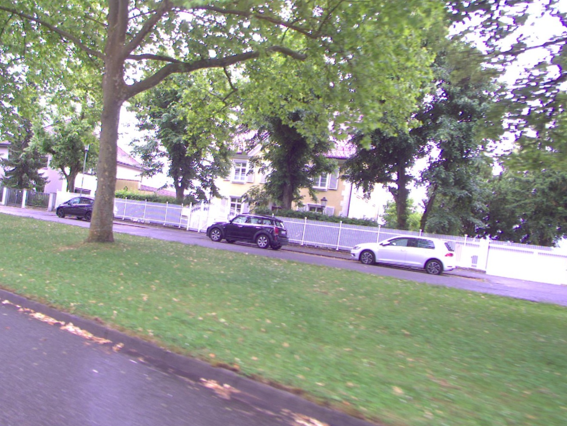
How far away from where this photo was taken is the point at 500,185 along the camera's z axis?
30.6m

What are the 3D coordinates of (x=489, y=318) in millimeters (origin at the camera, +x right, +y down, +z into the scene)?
(3573, 1774, 7634)

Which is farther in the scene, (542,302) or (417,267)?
(417,267)

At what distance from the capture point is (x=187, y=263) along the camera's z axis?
1004 cm

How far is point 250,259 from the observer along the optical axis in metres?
12.5

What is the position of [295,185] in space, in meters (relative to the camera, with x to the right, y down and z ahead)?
(0.74, -1.71, 27.31)

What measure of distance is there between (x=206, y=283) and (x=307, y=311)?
231cm

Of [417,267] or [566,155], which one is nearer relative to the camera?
[566,155]

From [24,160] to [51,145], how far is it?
7.29m

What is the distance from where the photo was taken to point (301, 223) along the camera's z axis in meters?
25.1

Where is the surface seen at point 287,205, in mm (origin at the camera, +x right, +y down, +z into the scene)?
(238, -437, 27270)

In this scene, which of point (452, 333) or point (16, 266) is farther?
point (16, 266)

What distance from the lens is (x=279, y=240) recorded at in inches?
802

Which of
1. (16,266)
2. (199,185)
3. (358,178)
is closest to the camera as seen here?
(16,266)

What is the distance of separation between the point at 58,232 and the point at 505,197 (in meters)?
28.4

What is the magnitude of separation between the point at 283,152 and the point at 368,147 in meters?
18.0

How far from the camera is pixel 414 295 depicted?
9163 mm

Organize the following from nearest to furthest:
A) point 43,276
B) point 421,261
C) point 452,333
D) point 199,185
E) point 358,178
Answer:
point 452,333 < point 43,276 < point 421,261 < point 358,178 < point 199,185

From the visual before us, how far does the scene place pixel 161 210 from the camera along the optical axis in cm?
2922

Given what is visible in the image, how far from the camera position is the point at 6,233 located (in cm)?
1245

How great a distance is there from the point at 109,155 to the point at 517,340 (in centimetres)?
996

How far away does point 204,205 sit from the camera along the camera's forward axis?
27804mm

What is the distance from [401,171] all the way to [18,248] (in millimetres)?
20466
